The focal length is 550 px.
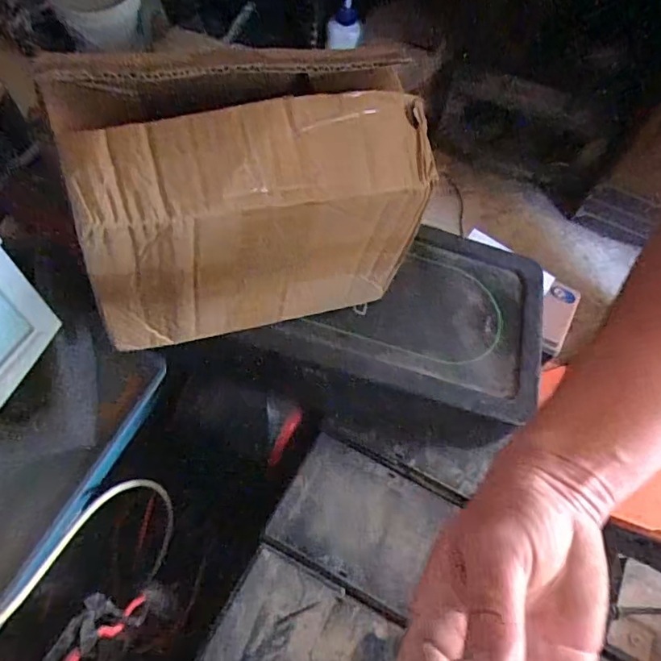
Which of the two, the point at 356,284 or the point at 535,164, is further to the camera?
the point at 535,164

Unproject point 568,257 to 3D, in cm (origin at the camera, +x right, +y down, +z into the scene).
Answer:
(43.6, -13.4, 100.0)

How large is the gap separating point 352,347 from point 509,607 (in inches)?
9.09

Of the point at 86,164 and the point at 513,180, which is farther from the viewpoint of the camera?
the point at 513,180

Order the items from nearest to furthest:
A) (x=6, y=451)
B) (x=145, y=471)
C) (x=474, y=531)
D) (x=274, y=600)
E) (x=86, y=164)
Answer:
(x=474, y=531) < (x=86, y=164) < (x=6, y=451) < (x=274, y=600) < (x=145, y=471)

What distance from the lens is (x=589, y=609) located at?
0.245 meters

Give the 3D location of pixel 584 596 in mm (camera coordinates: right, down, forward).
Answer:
(114, 120, 245)

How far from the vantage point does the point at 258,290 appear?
1.180 ft

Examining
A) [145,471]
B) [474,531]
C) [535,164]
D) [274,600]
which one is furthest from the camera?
[535,164]

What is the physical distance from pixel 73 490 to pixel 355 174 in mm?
281

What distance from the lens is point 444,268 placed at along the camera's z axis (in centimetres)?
46.3

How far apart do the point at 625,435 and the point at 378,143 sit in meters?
0.196

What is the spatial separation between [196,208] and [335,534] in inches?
11.71

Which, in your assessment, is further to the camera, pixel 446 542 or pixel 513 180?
pixel 513 180

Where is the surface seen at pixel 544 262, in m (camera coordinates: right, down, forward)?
(0.394, -0.125, 1.005)

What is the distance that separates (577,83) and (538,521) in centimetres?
84.7

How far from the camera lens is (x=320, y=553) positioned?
0.439 metres

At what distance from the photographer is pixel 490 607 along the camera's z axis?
205mm

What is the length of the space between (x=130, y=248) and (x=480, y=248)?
0.307 m

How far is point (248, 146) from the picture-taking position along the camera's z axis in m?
0.274

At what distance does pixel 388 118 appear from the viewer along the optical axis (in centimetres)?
29.7

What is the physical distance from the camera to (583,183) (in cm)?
100.3

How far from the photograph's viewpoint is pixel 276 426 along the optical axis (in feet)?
1.639
